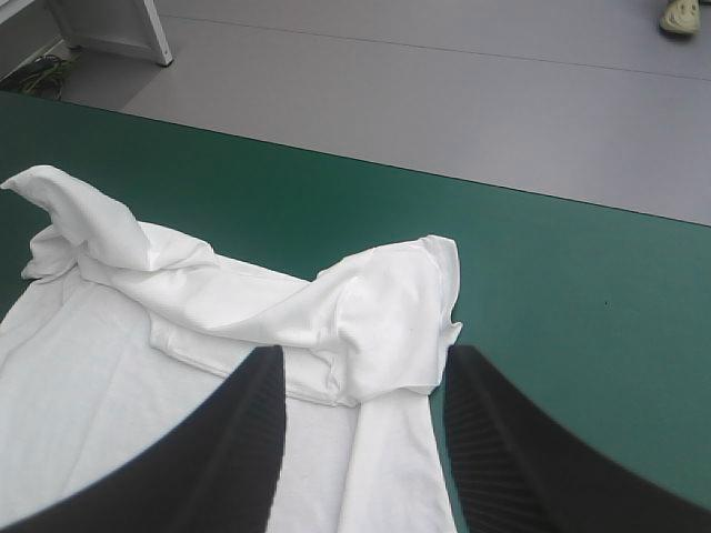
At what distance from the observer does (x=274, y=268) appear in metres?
0.635

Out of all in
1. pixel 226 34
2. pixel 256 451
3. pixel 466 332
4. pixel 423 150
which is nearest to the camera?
pixel 256 451

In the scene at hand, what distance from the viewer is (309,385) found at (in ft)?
1.708

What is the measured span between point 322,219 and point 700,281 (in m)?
0.420

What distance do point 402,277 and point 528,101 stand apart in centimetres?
177.2

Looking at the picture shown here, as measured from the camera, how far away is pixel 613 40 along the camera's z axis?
2.376 metres

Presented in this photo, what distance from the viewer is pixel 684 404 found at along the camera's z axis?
1.622 ft

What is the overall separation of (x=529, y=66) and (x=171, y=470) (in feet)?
8.137

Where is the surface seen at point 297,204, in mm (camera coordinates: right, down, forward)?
(-73, -46, 703)

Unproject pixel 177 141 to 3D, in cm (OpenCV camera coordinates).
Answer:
(-26.1, -14.7, 81.2)

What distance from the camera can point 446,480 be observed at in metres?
0.465

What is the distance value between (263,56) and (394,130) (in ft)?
2.801

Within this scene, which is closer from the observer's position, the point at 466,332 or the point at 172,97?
the point at 466,332

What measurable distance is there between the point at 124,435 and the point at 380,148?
1632mm

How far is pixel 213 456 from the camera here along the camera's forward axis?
77 mm

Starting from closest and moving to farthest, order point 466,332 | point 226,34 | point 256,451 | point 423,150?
1. point 256,451
2. point 466,332
3. point 423,150
4. point 226,34

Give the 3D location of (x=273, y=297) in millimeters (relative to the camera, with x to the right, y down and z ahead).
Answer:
(-86, 60, 582)

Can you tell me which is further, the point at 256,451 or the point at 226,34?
the point at 226,34

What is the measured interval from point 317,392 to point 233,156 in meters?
0.396

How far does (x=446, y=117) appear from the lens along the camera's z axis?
6.961 feet

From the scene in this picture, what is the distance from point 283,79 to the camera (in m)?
2.404

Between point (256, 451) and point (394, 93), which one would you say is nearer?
point (256, 451)

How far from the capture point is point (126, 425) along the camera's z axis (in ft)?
1.687
